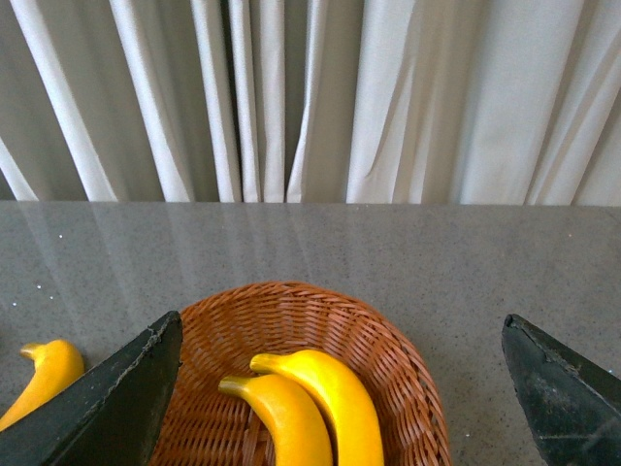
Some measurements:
How far do I need to slide sideways to line up with the wicker basket at (210, 427), in cm? Round it.
Best guess: 9 centimetres to the left.
For the fingertips to meet the glossy yellow banana at (342, 397), what sideways, vertical and forward/back shift is required, in cm? Round it.
Move the gripper 1 centimetre to the right, 17 centimetres down and 11 centimetres forward.
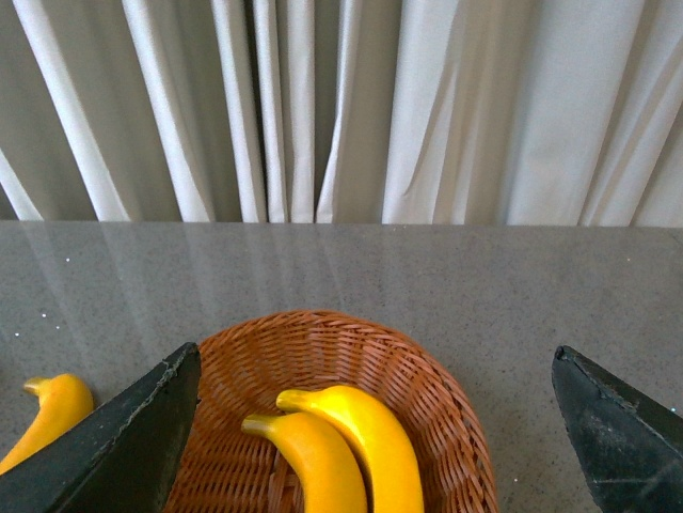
How far do I need to slide sideways to line up with the wicker basket at (233, 470), in cm? Round it.
Best guess: 9 centimetres to the left.
For the fingertips to meet the glossy yellow banana at (376, 435), what sideways, vertical and forward/back shift is required, in cm? Round it.
Move the gripper 1 centimetre to the right, 17 centimetres down and 11 centimetres forward.
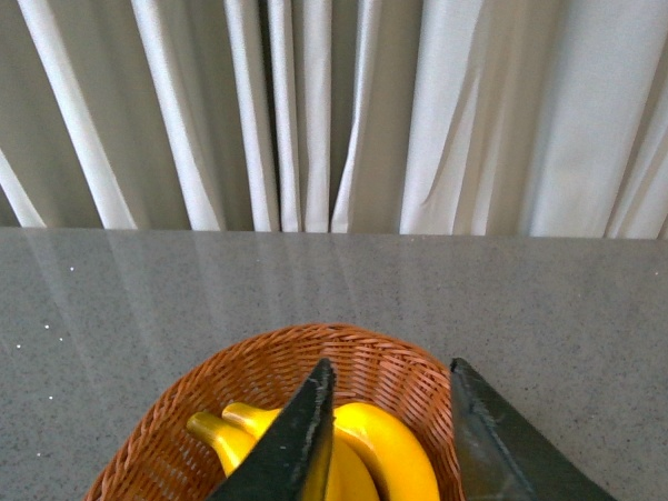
How far do I need to slide sideways to line up with the glossy yellow banana at (233, 443), in cm? Round it.
Best guess: 9 centimetres to the left.
For the fingertips to meet the wicker basket at (161, 472), what sideways, vertical and forward/back shift is required, in cm? Round it.
Move the gripper 13 centimetres to the left, 19 centimetres down and 11 centimetres forward.
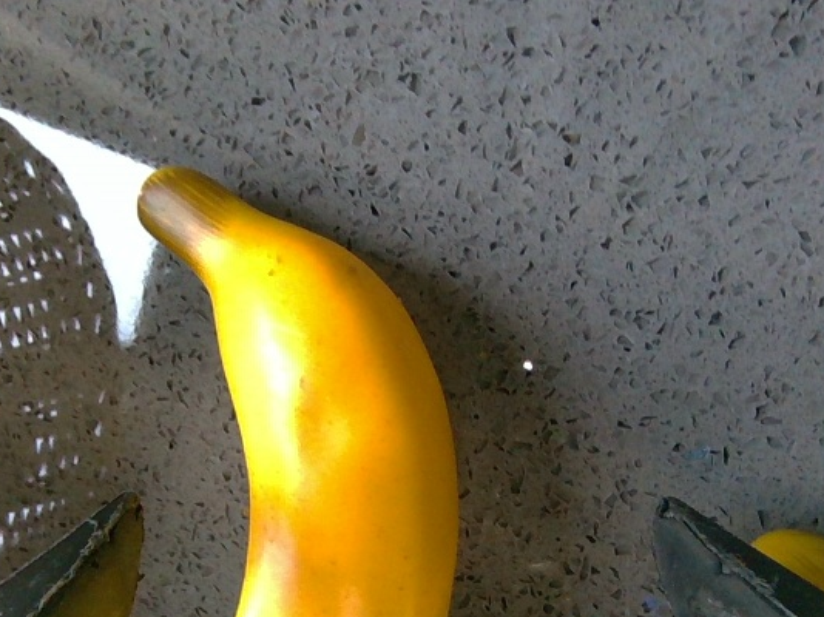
How far do I need to slide sideways to line up with the glossy yellow banana at (804, 552), in cm? Round it.
Best guess: 7 centimetres to the right.
